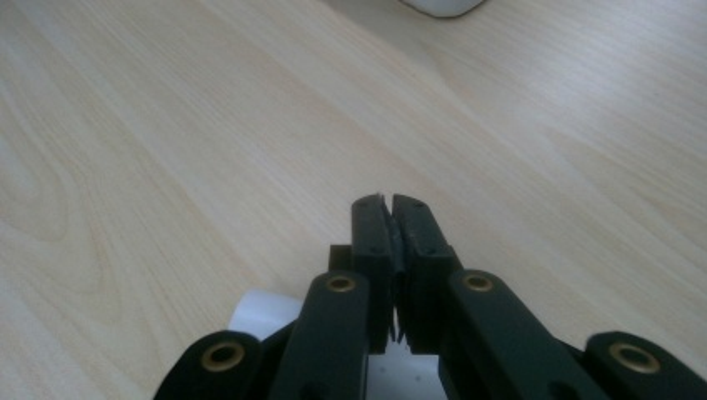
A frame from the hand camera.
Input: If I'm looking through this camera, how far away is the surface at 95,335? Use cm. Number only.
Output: 13.2
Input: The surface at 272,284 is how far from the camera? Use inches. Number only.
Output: 5.6
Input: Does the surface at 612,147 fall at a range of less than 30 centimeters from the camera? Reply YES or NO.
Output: YES
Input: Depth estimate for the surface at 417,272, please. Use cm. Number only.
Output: 7.7
